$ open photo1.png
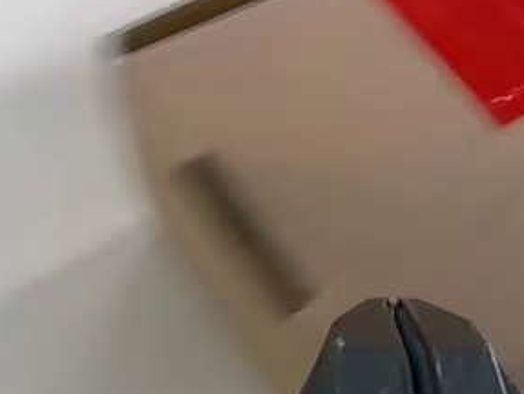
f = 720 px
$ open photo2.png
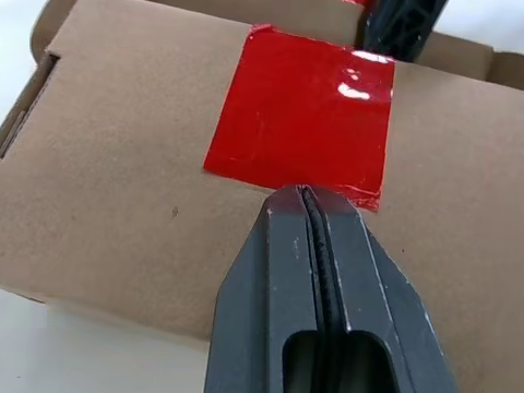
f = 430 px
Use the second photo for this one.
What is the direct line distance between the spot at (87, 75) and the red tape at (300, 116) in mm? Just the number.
59

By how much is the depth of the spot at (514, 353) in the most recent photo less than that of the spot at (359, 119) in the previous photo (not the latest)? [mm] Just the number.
34

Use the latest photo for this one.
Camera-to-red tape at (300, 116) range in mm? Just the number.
116

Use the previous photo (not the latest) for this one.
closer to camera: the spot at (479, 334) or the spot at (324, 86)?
spot at (479, 334)

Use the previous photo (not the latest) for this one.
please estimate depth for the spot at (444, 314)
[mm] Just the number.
80

